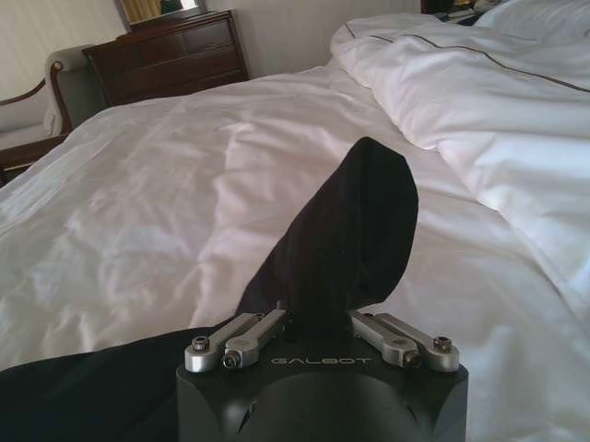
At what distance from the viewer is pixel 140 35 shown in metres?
2.680

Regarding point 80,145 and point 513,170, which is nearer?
point 513,170

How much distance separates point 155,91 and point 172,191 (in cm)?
257.7

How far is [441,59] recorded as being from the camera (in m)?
0.586

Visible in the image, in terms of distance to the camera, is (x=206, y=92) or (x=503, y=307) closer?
(x=503, y=307)

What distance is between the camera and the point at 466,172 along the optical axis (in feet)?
1.444

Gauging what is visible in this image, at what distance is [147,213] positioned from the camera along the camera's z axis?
60.9 cm

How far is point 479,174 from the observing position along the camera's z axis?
407 mm

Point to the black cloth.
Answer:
(355, 226)

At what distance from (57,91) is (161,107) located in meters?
1.819

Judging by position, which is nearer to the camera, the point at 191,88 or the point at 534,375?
the point at 534,375

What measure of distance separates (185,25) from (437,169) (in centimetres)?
274.3

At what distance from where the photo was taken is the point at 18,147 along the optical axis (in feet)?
5.183

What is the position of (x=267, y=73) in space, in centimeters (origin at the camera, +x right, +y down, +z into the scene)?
(-21.4, -138.0, 328.9)

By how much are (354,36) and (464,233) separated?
1.046m

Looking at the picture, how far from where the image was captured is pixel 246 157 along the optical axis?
0.708 metres

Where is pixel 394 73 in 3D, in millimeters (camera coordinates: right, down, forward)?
(206, -303, 721)

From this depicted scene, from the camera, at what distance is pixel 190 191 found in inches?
25.65
